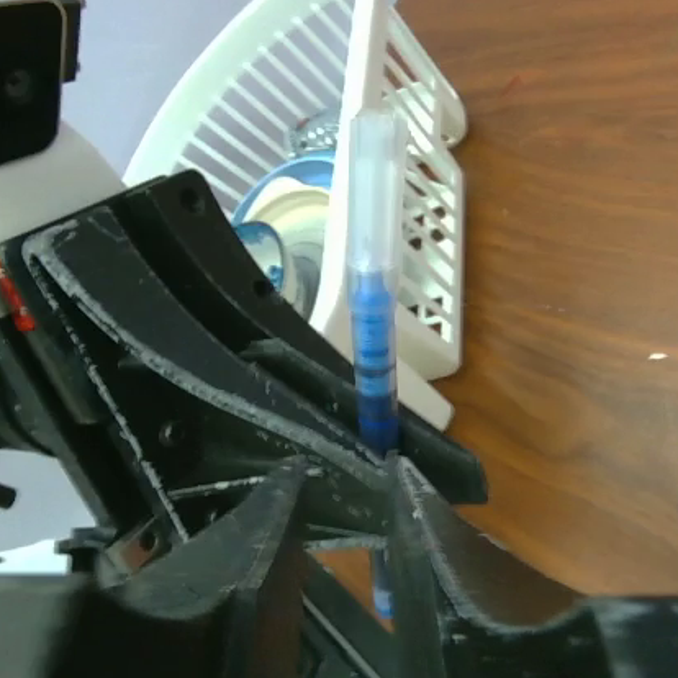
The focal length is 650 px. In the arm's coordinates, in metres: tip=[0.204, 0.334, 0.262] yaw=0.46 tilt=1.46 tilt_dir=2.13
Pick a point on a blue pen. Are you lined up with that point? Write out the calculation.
Blue pen: pixel (377, 136)
Where the gripper would land if lowered vertically: (359, 477)
Gap right in the picture: about 0.045 m
Gap up in the picture: about 0.043 m
Picture right, in the arm's axes = (cos(yaw), sin(yaw)) = (cos(0.46), sin(0.46)) = (0.896, 0.444)
Picture up, in the arm's axes = (-sin(yaw), cos(yaw)) = (-0.444, 0.896)
Move = gap right * picture right + gap up * picture up = 0.045 * (0.896, 0.444) + 0.043 * (-0.444, 0.896) = (0.021, 0.059) m
Goal = tip + move = (0.204, 0.334) + (0.021, 0.059) = (0.225, 0.393) m
Length of the move = sqrt(0.021^2 + 0.059^2) = 0.063 m
Lined up (within 0.02 m)? 0.063 >= 0.02, so no
